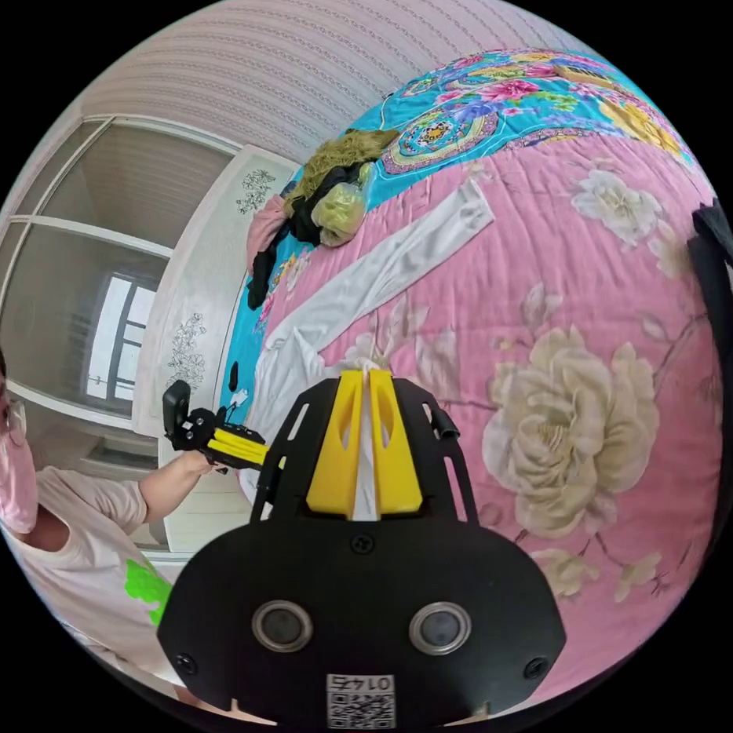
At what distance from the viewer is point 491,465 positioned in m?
0.182

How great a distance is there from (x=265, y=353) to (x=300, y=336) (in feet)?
0.679

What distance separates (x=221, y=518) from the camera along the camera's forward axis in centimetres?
103.9

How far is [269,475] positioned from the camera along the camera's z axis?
0.213ft

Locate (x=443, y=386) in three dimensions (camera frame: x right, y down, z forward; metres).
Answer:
(0.086, 0.022, 0.240)

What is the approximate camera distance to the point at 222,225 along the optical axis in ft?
2.958

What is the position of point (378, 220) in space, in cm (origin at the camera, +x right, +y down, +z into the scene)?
(2.5, -28.4, 37.7)

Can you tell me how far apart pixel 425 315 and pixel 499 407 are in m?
0.140

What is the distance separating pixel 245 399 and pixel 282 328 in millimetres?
382

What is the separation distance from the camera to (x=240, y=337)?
941mm

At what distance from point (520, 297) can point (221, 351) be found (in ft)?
3.836

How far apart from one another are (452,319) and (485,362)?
0.065 m

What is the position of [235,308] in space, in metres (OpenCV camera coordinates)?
(-0.667, -0.299, 0.994)

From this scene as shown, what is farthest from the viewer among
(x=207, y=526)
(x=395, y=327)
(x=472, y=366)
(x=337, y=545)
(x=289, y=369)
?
(x=207, y=526)

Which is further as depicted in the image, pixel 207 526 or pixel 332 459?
pixel 207 526

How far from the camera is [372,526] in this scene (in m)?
0.047

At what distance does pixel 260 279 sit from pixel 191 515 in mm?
1436

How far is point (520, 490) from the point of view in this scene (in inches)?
6.07

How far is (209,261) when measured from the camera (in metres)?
0.889

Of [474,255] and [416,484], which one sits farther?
[474,255]

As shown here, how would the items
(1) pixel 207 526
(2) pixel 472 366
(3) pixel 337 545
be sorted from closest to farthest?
(3) pixel 337 545 < (2) pixel 472 366 < (1) pixel 207 526

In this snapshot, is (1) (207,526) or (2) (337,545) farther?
(1) (207,526)

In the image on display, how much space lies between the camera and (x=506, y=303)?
0.643ft
